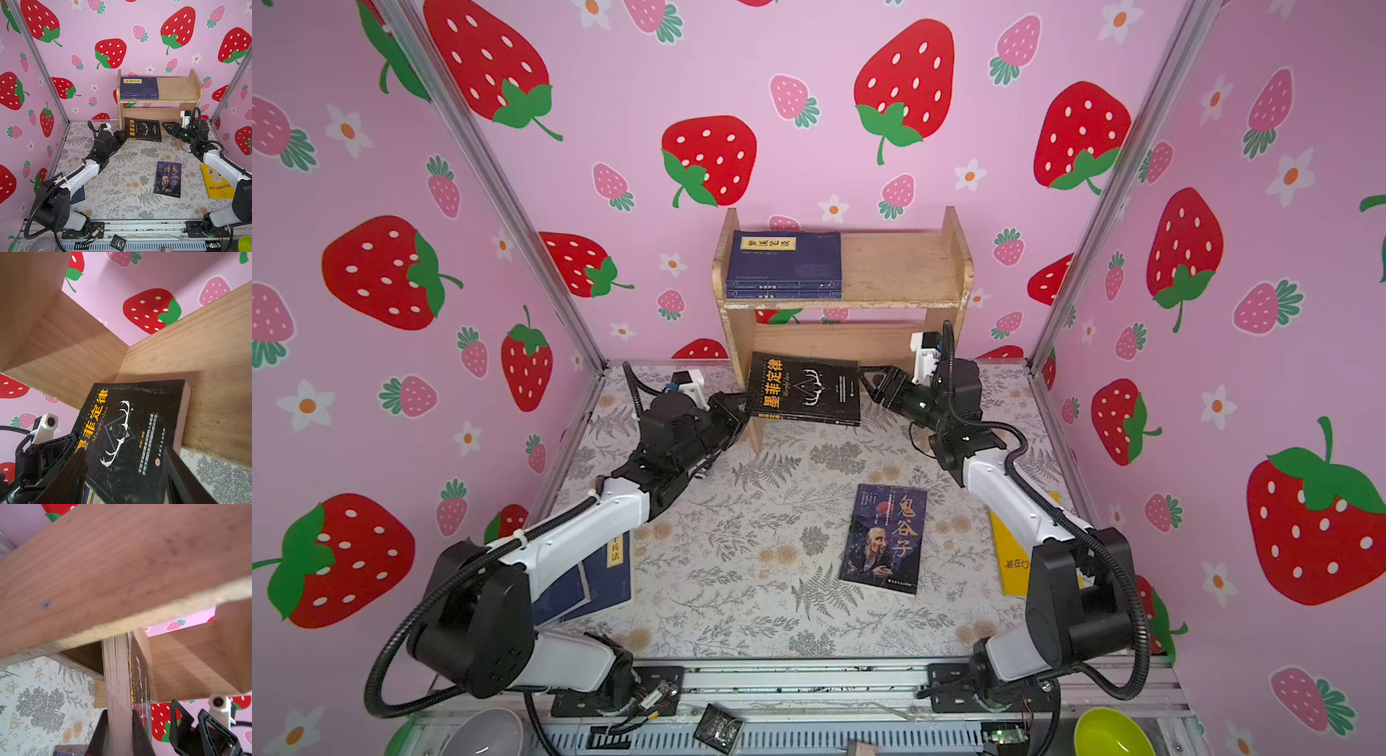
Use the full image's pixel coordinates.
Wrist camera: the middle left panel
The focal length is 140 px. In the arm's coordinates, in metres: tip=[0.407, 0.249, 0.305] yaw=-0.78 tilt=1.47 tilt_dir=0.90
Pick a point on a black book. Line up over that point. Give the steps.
Black book: pixel (133, 430)
Going straight down, the gripper lands at: (186, 485)
Offset right in the image ≈ -0.035 m
Offset up in the image ≈ 0.057 m
Image right, in the arm's axes = (cos(yaw), sin(yaw)) = (cos(-0.78), sin(-0.78)) = (0.711, -0.703)
Image up, in the arm's axes = (-sin(yaw), cos(yaw)) = (0.703, 0.711)
Move = offset right * image right + offset up * image up = -0.035 * (0.711, -0.703) + 0.057 * (0.703, 0.711) = (0.015, 0.065) m
New position = tip + move = (0.407, 0.249) + (0.015, 0.065) = (0.422, 0.314) m
Length of the move = sqrt(0.015^2 + 0.065^2) = 0.067 m
Lined up already (within 0.02 m)? 0.067 >= 0.02, so no
